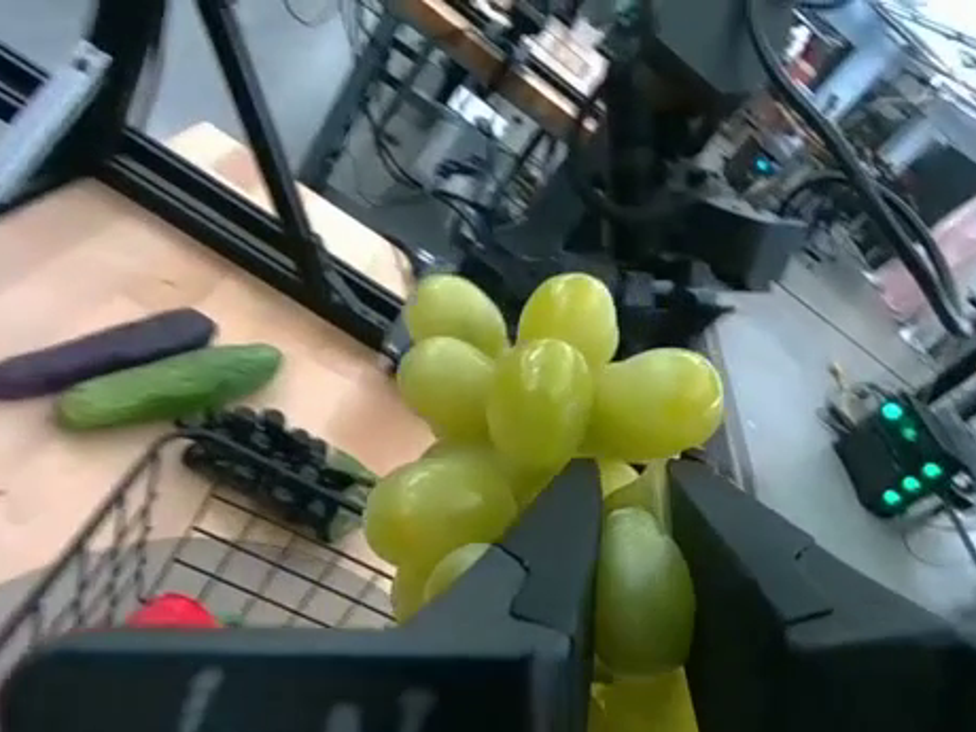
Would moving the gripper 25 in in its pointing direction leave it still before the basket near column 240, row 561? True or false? false
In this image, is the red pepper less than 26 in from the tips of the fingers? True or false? true
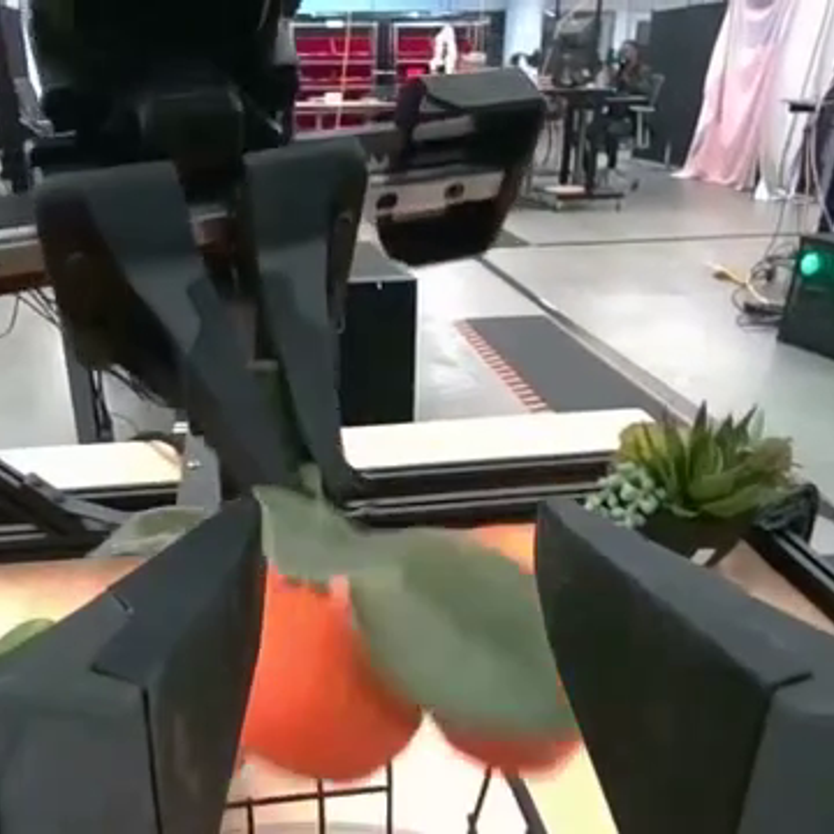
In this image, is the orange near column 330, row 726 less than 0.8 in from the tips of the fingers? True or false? false
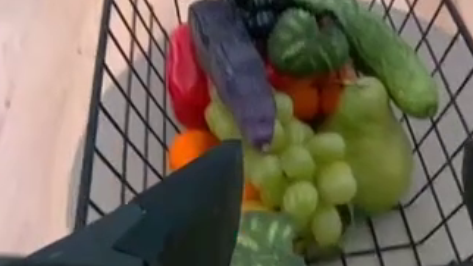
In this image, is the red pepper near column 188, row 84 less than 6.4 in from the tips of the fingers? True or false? false
